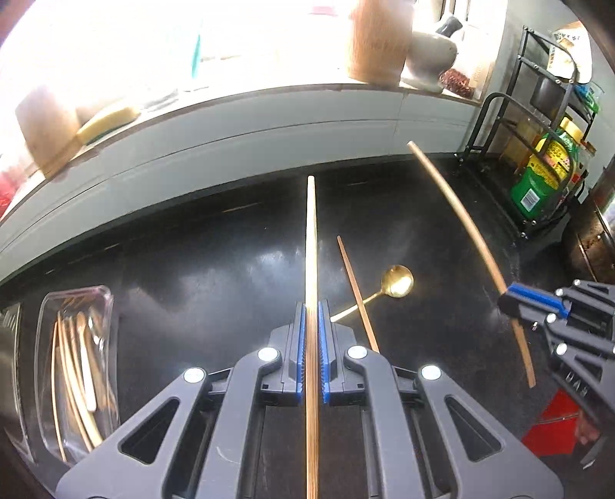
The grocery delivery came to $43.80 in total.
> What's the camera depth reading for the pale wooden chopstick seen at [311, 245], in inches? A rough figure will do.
~6 inches
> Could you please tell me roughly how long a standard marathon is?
A standard marathon is about 42.2 kilometres long.
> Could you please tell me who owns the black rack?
Sorry, the photo can't show that.
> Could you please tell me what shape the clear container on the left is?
The clear container is roughly rectangular with rounded corners.
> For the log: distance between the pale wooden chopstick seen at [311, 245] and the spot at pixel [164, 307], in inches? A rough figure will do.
~9 inches
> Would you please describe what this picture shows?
A gripper holds a long wooden stick above a dark countertop with other wooden sticks, a gold spoon, a clear container of utensils and a black rack holding a green bottle.
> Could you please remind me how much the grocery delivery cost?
The grocery delivery cost $43.80.
